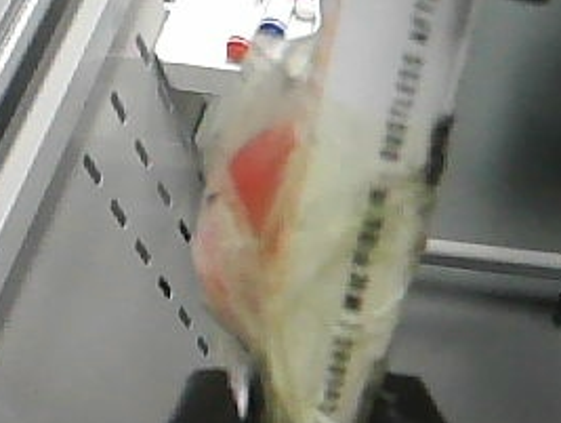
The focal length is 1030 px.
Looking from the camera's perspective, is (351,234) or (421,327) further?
(421,327)

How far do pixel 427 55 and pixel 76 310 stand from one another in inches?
17.84

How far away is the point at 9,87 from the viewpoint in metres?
0.430

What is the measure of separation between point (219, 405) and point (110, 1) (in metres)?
0.422

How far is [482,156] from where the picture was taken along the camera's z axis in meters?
1.325

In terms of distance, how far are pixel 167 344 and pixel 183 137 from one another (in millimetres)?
127

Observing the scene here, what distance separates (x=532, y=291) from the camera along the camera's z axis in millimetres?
1221

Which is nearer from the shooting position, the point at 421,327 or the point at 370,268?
the point at 370,268

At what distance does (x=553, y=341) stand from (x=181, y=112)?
703mm

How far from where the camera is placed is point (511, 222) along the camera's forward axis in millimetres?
1267

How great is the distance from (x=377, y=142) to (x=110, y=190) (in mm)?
461

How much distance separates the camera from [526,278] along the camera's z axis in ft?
4.038

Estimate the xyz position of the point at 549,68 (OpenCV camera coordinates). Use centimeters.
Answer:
(36.2, -19.2, 137.7)

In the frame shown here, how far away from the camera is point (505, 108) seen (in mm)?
1359

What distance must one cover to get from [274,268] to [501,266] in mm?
1109

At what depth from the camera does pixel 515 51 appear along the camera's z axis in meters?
1.403

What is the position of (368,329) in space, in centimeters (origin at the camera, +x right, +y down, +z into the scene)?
(0.9, 1.2, 10.6)

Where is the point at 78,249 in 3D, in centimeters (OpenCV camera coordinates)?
(-10.1, 1.9, 52.2)

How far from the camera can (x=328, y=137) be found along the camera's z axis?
9.7 centimetres

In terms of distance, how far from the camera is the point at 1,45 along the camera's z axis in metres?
0.421
